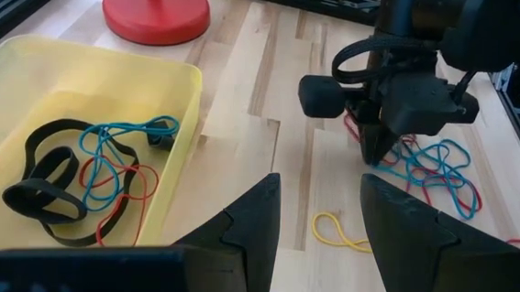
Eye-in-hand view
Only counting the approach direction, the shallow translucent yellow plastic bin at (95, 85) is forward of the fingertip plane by 0.24 metres.
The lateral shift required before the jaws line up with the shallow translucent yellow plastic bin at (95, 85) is 0.24 metres to the left.
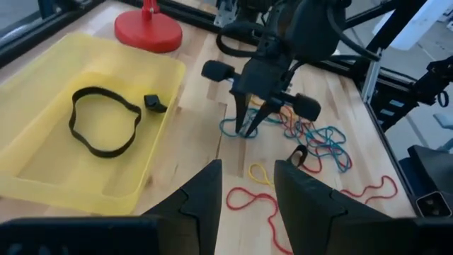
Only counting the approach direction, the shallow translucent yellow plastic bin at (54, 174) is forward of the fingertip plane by 0.14 metres.
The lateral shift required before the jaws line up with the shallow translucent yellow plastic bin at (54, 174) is 0.22 metres to the left.
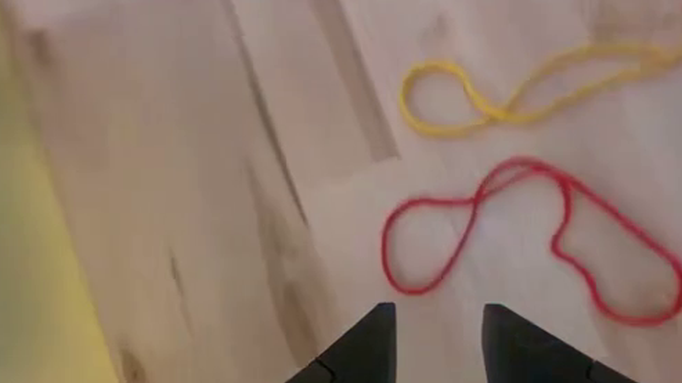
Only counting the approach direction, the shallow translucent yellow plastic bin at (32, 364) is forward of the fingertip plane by 0.05 metres.
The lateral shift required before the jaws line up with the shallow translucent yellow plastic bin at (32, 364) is 0.15 metres to the left.
